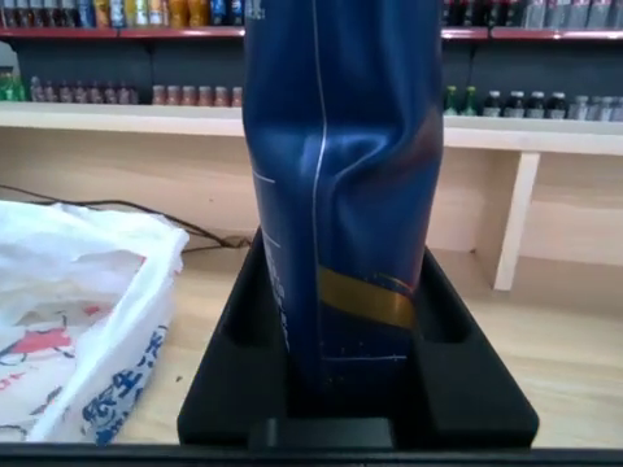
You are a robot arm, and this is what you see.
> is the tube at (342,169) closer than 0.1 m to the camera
Yes.
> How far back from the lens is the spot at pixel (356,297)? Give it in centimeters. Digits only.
6.8
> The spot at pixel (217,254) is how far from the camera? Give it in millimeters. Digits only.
549
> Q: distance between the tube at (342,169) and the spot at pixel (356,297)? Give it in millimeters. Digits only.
21
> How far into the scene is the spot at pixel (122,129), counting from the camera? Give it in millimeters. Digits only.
488
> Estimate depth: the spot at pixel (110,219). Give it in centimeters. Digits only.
40.4
